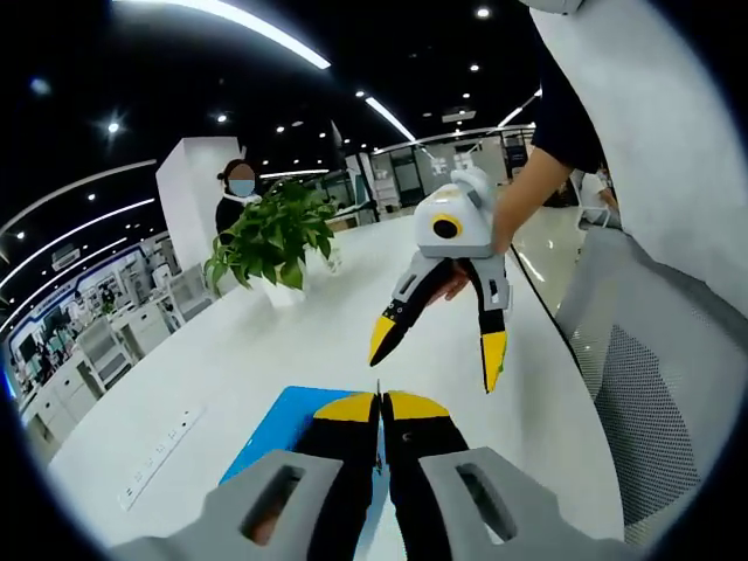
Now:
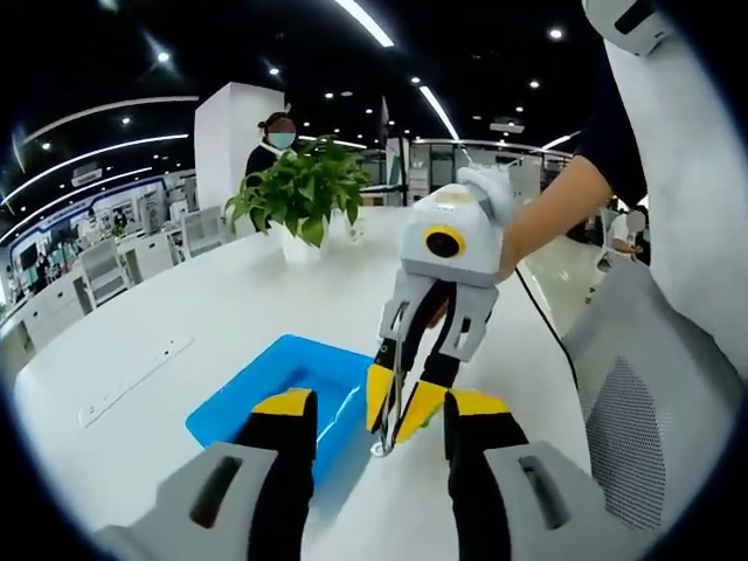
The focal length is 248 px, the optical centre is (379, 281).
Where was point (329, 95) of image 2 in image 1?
[280, 129]
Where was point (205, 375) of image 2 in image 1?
[225, 438]
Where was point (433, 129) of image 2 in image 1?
[387, 136]
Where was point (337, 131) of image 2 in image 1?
[296, 162]
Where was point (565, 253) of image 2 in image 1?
[547, 221]
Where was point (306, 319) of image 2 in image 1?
[305, 364]
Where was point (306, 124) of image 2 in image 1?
[265, 162]
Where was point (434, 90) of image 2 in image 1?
[380, 99]
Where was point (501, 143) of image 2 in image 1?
[457, 132]
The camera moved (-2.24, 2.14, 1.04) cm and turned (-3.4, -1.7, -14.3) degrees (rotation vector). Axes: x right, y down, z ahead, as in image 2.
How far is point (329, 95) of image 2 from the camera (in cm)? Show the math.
Same point in image 1: (280, 129)
Lens distortion: too large to triangulate
Depth by eye ≈ 330.4 cm
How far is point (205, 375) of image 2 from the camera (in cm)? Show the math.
Same point in image 1: (225, 438)
Lens distortion: too large to triangulate
Depth by eye ≈ 25.8 cm
